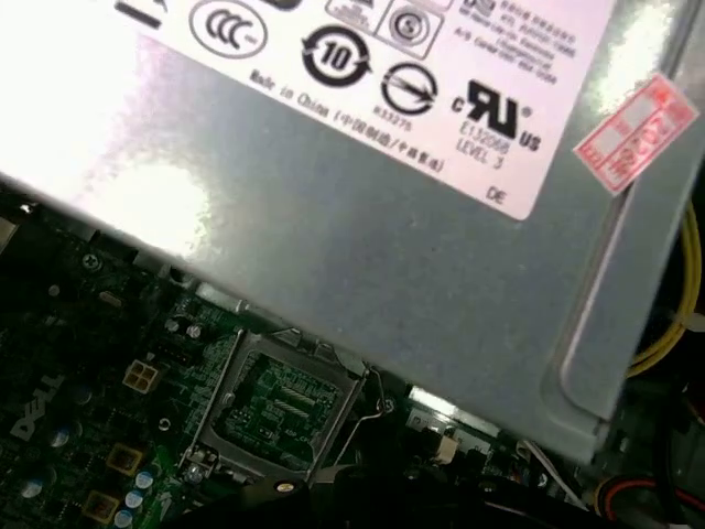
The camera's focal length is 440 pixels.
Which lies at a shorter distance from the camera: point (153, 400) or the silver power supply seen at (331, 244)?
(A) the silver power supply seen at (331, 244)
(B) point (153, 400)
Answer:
A
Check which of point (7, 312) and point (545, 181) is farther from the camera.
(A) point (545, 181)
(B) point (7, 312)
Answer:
B
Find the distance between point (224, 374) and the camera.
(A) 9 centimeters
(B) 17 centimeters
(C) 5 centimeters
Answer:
B
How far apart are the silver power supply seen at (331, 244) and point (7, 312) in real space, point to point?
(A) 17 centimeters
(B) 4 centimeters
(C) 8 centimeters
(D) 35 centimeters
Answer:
A
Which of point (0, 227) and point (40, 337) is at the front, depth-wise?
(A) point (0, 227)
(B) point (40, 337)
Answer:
A
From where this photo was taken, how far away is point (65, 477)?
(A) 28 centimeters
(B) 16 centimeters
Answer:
B
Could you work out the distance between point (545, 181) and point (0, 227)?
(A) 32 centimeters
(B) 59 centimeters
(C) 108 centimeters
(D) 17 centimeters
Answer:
D
